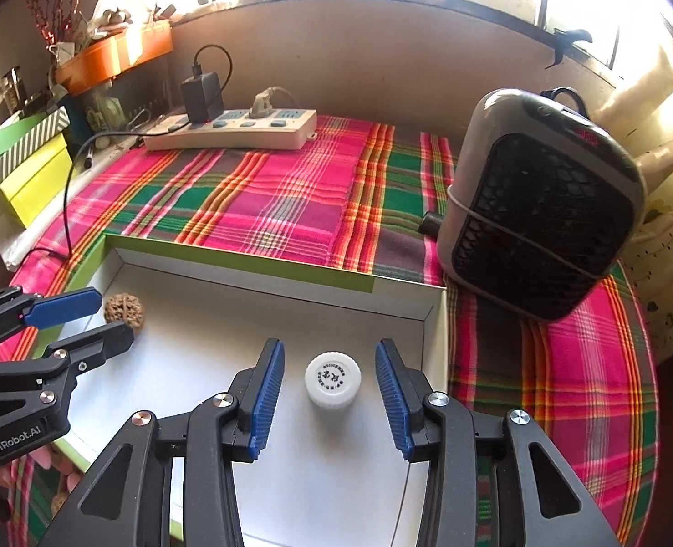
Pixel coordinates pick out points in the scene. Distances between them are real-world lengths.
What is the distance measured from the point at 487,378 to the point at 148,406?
0.201 meters

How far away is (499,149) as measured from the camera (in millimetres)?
107

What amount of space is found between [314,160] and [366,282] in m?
0.188

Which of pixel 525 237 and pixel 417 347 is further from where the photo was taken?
pixel 417 347

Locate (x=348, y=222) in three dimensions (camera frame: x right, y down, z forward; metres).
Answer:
(0.010, -0.040, 0.217)

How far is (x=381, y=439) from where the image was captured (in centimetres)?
12.1

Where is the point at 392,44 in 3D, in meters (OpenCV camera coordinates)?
(0.086, -0.336, 0.304)

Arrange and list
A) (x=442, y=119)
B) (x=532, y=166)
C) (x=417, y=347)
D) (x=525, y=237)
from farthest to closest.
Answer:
(x=442, y=119), (x=417, y=347), (x=525, y=237), (x=532, y=166)

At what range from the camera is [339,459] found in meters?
0.115

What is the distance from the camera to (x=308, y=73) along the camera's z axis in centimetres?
37.3

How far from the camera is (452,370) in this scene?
0.146 m

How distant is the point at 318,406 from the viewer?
131 mm

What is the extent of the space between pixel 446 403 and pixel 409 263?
129 millimetres

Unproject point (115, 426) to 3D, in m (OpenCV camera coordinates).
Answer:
(-0.132, 0.092, 0.110)

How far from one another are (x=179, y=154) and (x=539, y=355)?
0.435 meters

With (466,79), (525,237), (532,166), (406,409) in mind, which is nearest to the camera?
(406,409)

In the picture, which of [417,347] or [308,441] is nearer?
[308,441]

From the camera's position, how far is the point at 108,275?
16.7 centimetres

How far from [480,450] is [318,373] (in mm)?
80

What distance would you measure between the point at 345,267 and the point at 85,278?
0.194 m

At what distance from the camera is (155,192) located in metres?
0.249

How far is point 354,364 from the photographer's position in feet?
0.418

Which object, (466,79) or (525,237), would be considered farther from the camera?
(466,79)
